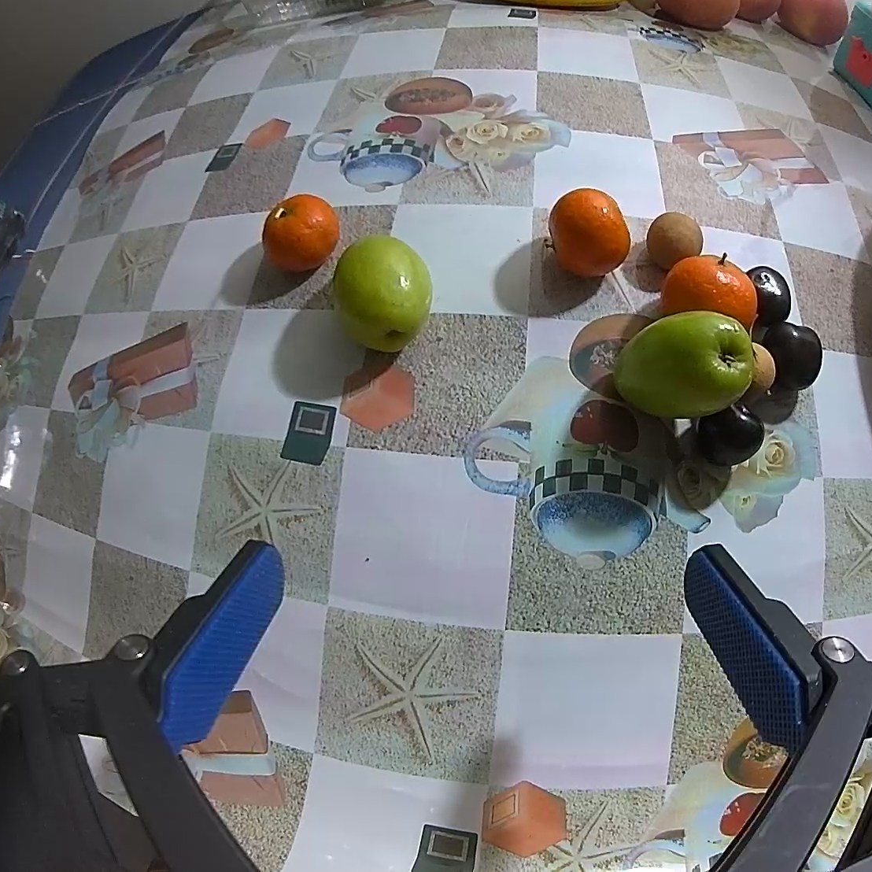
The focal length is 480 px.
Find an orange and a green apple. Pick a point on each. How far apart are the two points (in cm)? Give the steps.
Orange: at (587, 223), depth ≈ 17.6 cm
Green apple: at (382, 283), depth ≈ 16.8 cm
Difference in the image plane ≈ 8.2 cm
Depth difference = 17.6 - 16.8 = 0.8 cm
Distance = sqrt(difference in the image plane^2 + depth difference^2) = sqrt(8.2^2 + 0.8^2) = 8.2 cm
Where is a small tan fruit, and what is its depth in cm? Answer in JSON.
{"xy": [674, 238], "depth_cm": 18.6}
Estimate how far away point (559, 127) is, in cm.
23.7
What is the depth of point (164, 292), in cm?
21.9
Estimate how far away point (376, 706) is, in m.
0.151
